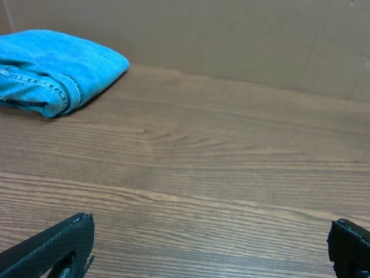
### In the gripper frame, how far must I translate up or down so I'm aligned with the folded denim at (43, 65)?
4 mm up

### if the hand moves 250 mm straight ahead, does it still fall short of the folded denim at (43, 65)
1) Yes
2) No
1

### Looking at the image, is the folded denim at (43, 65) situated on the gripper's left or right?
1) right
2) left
2

